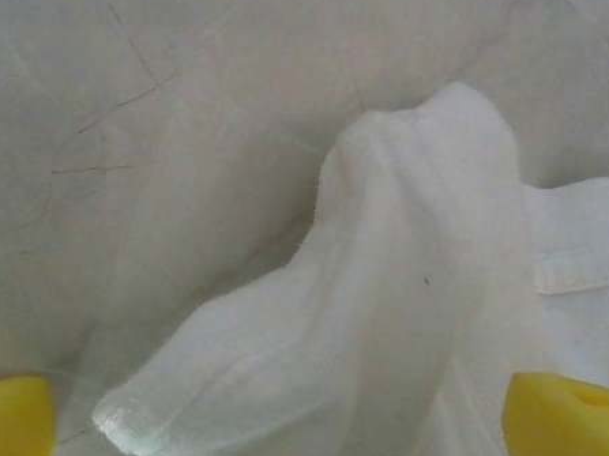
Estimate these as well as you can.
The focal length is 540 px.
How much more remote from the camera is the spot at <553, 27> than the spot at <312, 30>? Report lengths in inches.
1.3 in

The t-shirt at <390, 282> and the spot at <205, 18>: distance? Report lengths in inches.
2.3 in

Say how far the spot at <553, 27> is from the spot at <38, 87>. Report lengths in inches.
4.9 in

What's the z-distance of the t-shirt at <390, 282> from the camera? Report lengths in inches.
3.8 in

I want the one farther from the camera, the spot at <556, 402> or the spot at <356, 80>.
the spot at <356, 80>

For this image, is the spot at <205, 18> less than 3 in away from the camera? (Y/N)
N

